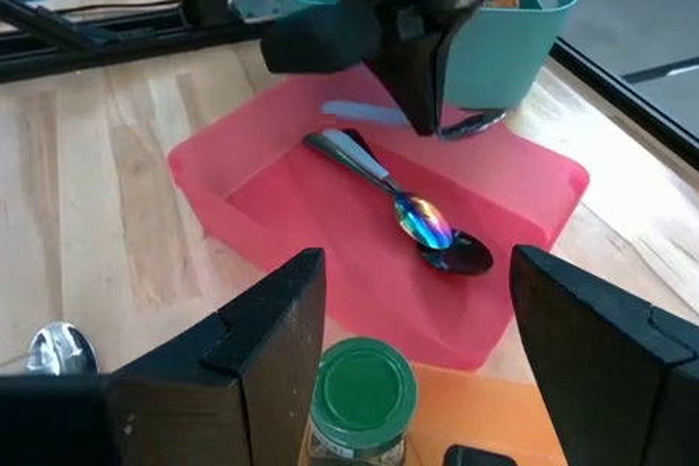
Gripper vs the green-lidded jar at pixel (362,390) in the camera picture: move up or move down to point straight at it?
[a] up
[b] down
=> b
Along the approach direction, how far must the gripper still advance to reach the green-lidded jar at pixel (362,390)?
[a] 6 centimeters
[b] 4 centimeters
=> a
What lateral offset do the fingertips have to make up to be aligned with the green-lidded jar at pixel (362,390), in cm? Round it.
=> Left by 2 centimeters
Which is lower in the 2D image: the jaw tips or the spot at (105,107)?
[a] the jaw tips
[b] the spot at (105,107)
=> a
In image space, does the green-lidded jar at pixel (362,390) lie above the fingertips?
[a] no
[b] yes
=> a
